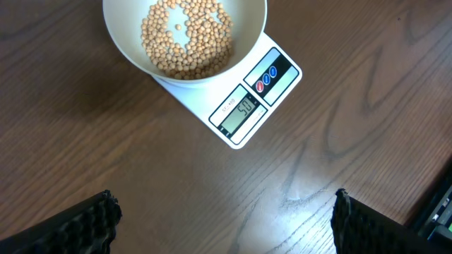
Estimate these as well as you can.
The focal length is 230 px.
Input: Does the robot need to move its hand up or down, as its camera sees things, to point at the white bowl @ <126, 13>? Reply in plain English.
Output: Up from the camera's view.
Input: From where this photo was taken, how far away is the white bowl @ <126, 13>? Reply in plain English.
Output: I'd say 25.4 centimeters.
Input: how far left-right is the white bowl @ <126, 13> relative to the hand
Reply in plain English.
Output: About 11.3 centimeters to the left, I think.
Input: Tell me how far into the scene the scale @ <233, 105> sits, measured from the camera. Reply in plain English.
Output: 31.4 centimeters, roughly.
Input: how far sideways is the scale @ <233, 105> from the tool tip
Reply in plain English.
Output: 0.8 centimeters to the right to line up with the scale @ <233, 105>.
